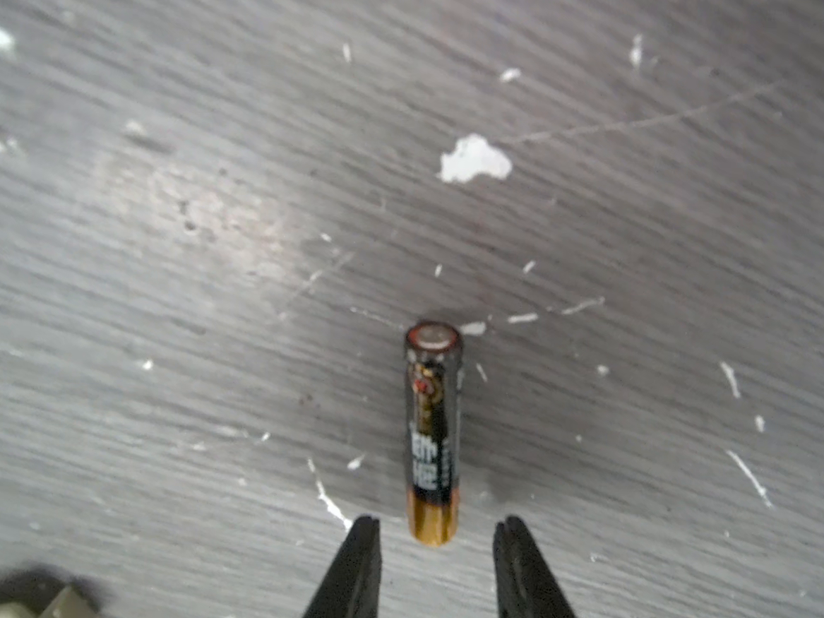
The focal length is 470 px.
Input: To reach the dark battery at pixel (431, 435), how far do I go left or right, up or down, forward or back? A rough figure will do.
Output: Left by 1 millimeter; up by 23 millimeters; forward by 3 millimeters.
